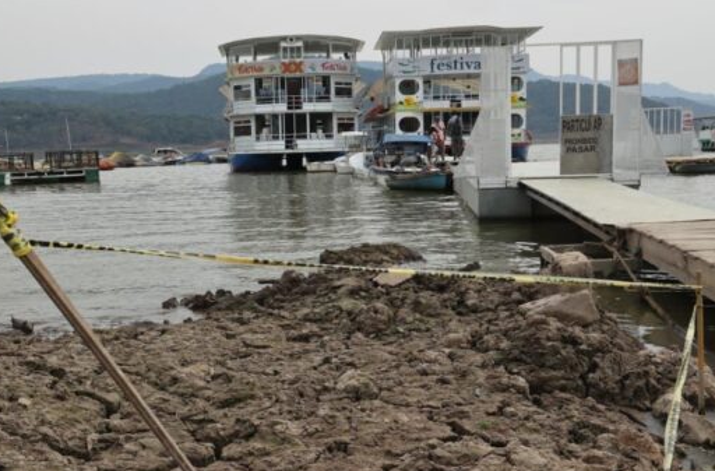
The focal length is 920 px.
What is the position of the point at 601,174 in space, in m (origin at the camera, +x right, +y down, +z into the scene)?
(5.93, -1.49, 22.88)

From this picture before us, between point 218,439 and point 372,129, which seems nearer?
point 218,439

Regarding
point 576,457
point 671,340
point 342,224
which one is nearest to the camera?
point 576,457

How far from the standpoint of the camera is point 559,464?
4.78 metres

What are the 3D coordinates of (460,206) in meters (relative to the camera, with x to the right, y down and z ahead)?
(2.97, -0.85, 26.95)

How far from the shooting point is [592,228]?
1435 cm

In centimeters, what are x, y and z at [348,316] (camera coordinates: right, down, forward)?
(-9, 81, 919)

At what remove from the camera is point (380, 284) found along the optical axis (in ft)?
35.1

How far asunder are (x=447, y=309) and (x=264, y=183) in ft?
121

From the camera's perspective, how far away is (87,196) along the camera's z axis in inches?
1620

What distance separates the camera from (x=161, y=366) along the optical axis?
704cm

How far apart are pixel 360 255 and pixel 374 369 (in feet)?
25.2

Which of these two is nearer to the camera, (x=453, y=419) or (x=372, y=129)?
(x=453, y=419)

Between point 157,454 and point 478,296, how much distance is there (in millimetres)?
5613

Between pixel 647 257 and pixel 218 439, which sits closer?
pixel 218 439

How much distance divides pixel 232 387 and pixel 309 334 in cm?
225

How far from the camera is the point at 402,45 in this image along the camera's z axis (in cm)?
5793

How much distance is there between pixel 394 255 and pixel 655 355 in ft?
25.1

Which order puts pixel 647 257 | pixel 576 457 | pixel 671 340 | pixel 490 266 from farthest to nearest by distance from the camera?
1. pixel 490 266
2. pixel 647 257
3. pixel 671 340
4. pixel 576 457

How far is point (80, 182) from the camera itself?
5585 cm

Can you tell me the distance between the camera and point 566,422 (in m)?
5.78

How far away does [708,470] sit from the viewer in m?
5.55

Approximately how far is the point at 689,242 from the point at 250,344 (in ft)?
17.3
